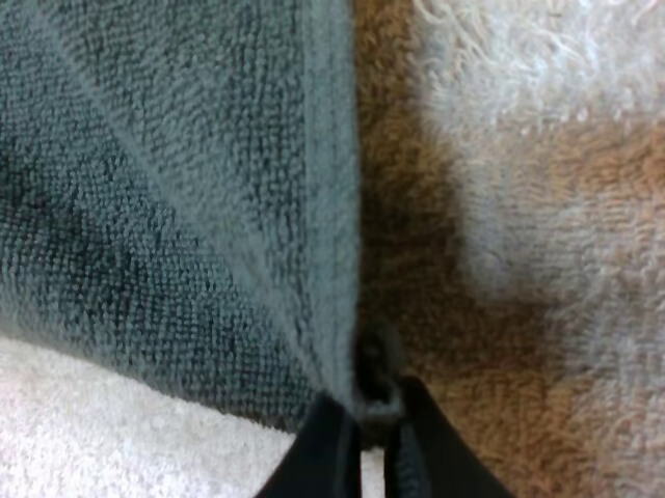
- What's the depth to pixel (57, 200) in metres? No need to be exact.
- 0.16 m
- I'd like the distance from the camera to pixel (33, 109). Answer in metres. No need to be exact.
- 0.15 m
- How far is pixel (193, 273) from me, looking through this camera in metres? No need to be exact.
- 0.14 m
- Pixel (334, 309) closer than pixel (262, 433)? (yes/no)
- yes
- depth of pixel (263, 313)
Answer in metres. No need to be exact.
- 0.14 m
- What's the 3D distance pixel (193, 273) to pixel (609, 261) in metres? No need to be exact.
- 0.09 m
